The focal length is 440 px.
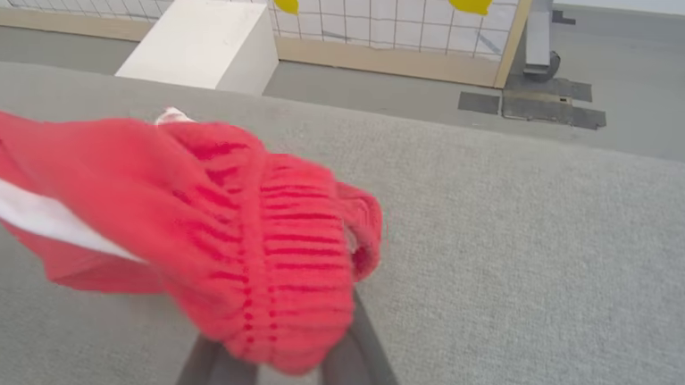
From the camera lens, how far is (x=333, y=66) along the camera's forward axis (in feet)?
3.115

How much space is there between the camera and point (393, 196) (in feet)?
1.119

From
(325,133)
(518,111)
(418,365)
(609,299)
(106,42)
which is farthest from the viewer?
(106,42)

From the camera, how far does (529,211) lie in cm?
33.3

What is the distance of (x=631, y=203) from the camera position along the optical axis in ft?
1.113

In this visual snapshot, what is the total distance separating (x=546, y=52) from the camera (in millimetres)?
822

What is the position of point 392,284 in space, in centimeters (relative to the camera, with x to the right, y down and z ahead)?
(3.2, 6.0, 29.8)

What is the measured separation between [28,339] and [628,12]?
1.049 m

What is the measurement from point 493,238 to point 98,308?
276 millimetres

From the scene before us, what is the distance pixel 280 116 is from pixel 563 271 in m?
0.251

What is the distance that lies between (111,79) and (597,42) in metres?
0.897

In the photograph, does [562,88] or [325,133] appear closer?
[325,133]

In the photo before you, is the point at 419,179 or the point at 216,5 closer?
the point at 419,179

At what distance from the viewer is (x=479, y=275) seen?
0.989 ft

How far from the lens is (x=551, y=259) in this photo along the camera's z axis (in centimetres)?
31.0

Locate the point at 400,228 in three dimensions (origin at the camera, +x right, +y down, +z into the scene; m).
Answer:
(0.041, 0.025, 0.323)

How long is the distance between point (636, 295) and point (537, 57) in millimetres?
624

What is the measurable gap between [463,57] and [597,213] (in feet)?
1.890

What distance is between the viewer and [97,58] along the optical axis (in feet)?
3.362

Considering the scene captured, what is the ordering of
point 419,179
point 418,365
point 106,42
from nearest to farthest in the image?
point 418,365 < point 419,179 < point 106,42

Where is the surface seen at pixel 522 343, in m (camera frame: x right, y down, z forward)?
(0.104, 0.088, 0.276)

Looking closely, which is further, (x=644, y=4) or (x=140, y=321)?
(x=644, y=4)

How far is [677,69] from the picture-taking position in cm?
88.2
